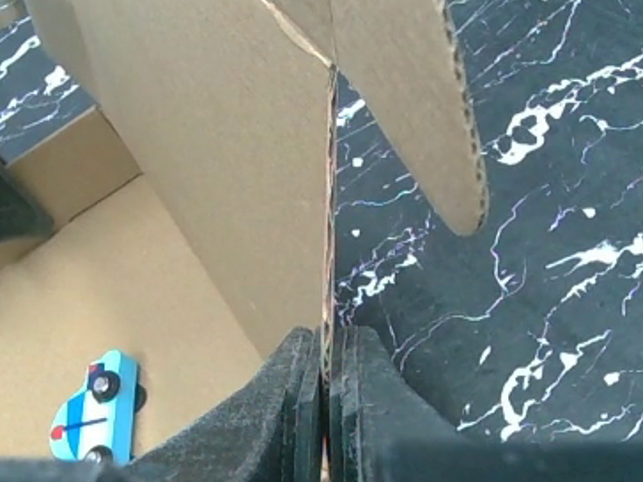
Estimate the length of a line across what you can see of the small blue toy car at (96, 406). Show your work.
Actual span ≈ 3.4 cm
Endpoints: (68, 400), (134, 416)
Span in the image = √((134 - 68)² + (416 - 400)²) = 68 px
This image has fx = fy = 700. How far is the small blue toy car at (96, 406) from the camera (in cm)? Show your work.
Distance from the camera = focal length · actual span / span in the image = 700 · 3.4 / 68 = 35.0 cm
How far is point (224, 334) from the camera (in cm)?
37.9
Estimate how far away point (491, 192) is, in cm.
38.4
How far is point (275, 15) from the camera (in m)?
0.141
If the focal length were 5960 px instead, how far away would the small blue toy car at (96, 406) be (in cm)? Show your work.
Distance from the camera = focal length · actual span / span in the image = 5960 · 3.4 / 68 = 298.0 cm
